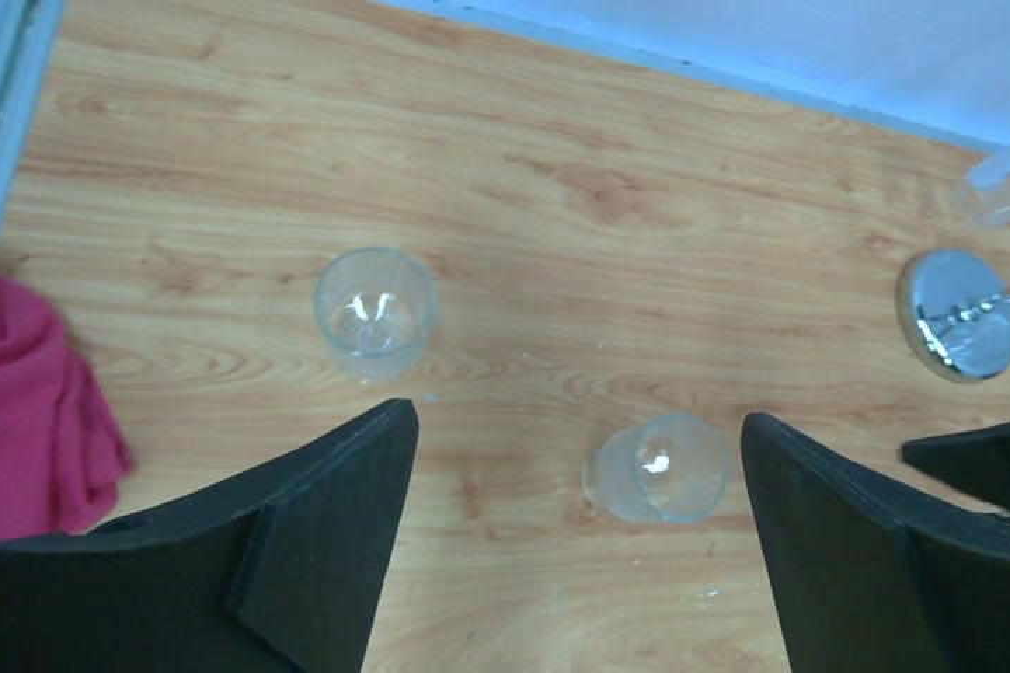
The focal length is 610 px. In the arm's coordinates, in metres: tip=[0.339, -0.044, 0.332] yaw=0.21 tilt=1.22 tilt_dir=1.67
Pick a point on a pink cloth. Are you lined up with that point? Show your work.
Pink cloth: at (49, 447)
Where the gripper would land, going straight down: (449, 502)
Offset right in the image: about -0.236 m
Offset up in the image: about 0.017 m
Image right, in the arm's axes = (cos(yaw), sin(yaw)) = (cos(0.21), sin(0.21)) = (0.978, 0.208)
Image up, in the arm's axes = (-sin(yaw), cos(yaw)) = (-0.208, 0.978)
Move = offset right * image right + offset up * image up = -0.236 * (0.978, 0.208) + 0.017 * (-0.208, 0.978) = (-0.234, -0.032) m
Goal = tip + move = (0.339, -0.044) + (-0.234, -0.032) = (0.105, -0.076) m
Distance to move = sqrt((-0.234)^2 + (-0.032)^2) = 0.236 m
Lined up (within 0.02 m)? 0.236 >= 0.02, so no
